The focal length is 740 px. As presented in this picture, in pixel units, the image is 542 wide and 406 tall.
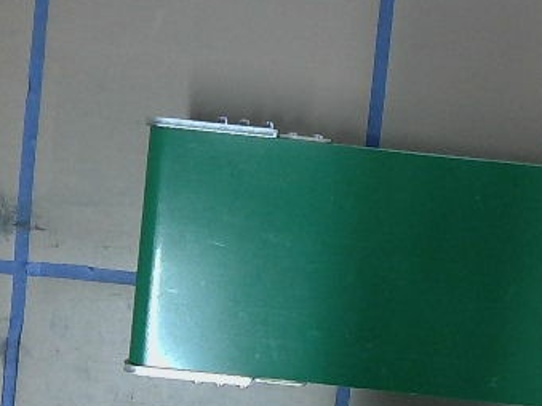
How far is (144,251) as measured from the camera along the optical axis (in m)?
0.460

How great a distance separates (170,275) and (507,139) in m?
0.252

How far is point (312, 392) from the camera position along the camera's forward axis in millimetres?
527

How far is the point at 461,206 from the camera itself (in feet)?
1.460

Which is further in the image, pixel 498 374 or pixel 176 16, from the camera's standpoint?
pixel 176 16

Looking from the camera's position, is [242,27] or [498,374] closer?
[498,374]

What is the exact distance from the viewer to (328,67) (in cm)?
52.6

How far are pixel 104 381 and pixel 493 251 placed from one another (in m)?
0.291

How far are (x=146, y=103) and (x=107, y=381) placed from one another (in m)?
0.203

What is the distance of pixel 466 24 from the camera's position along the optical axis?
0.518 m

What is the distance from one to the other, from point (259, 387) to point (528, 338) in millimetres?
195

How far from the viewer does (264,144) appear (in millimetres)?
454

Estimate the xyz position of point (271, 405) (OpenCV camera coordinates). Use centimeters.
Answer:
(0.0, 14.6, 52.9)

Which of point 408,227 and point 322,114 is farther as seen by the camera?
point 322,114

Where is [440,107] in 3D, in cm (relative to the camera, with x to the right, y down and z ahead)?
(11.9, -6.7, 51.9)

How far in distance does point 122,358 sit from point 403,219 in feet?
0.765

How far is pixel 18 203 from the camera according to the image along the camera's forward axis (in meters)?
0.543

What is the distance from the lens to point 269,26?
1.735 feet

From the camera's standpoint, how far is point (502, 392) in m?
0.442

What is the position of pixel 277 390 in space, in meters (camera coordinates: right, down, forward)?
(0.005, 0.136, 0.529)

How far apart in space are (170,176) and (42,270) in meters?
0.149
